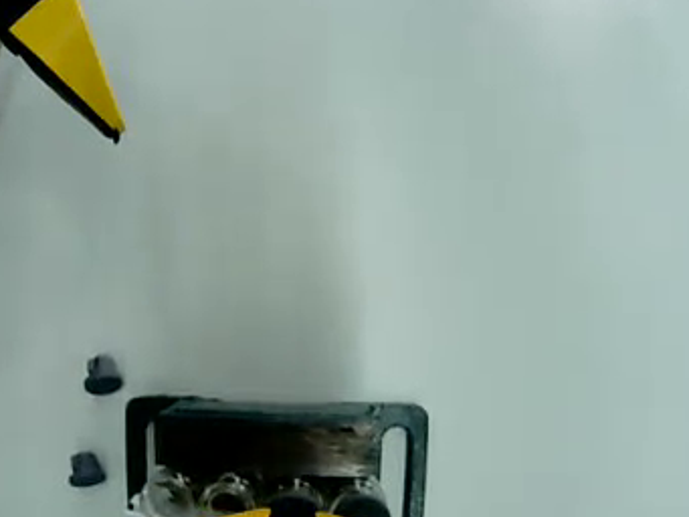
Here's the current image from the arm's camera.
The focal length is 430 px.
What's the distance to the surface at 494,122 from the camera position? Report lengths in mm. Format: JSON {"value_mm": 229}
Along the viewing direction, how far away is the stoppers @ 104,376? Report lengths in mm. Format: JSON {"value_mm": 167}
Is the vise @ 409,427 less than 240 mm from the camera? Format: JSON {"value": true}
Less than 200 mm between the lens and the surface at 45,7? Format: JSON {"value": true}
